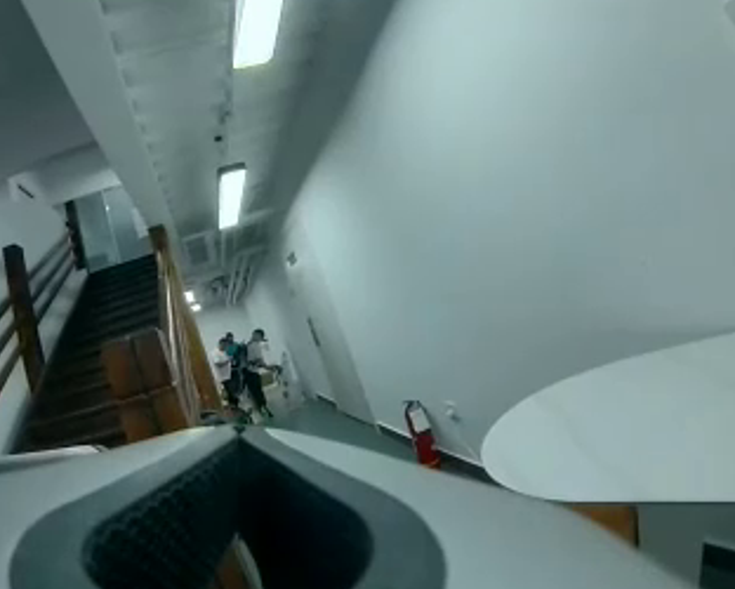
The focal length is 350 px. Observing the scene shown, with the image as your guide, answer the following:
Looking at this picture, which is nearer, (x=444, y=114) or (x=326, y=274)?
(x=444, y=114)

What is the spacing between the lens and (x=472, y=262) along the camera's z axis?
1.525 meters

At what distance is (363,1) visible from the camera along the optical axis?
52.54 inches

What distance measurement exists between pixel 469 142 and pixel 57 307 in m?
4.131

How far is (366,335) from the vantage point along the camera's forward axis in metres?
2.815

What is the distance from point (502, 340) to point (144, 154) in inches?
82.42

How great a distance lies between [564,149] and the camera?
98.1cm

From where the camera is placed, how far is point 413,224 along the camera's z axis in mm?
1784

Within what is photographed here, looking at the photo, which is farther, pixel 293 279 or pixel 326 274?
pixel 293 279

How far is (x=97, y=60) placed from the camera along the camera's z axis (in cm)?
91.9

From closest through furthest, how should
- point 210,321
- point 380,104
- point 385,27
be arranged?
point 385,27
point 380,104
point 210,321

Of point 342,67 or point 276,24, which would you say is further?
point 342,67

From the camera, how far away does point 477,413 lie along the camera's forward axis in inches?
72.65

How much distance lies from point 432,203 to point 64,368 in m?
3.072

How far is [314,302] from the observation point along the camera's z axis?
12.052ft

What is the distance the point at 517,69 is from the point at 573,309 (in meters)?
0.750

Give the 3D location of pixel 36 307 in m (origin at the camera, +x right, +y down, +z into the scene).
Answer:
(-3.093, 0.203, 2.445)

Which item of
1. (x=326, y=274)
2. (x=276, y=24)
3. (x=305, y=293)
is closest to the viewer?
(x=276, y=24)

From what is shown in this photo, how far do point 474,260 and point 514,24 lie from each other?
2.843 ft

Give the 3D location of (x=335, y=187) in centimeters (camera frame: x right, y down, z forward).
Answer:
(-19.3, -71.6, 233.9)

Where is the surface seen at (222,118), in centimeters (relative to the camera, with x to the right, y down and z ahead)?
(-91.4, -118.3, 206.4)

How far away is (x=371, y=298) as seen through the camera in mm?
2506

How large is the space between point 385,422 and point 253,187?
256.1 centimetres
